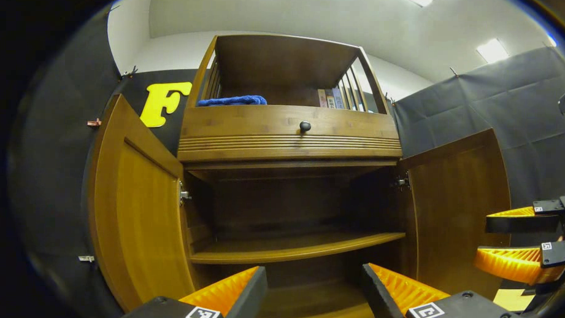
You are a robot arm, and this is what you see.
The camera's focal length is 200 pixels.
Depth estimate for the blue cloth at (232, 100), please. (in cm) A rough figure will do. 50
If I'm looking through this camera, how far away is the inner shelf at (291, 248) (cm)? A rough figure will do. 42
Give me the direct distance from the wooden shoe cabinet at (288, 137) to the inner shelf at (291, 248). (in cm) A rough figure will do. 29
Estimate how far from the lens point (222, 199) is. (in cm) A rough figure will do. 71
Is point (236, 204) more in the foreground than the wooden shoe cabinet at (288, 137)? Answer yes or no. no
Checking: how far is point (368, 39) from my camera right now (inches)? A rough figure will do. 66
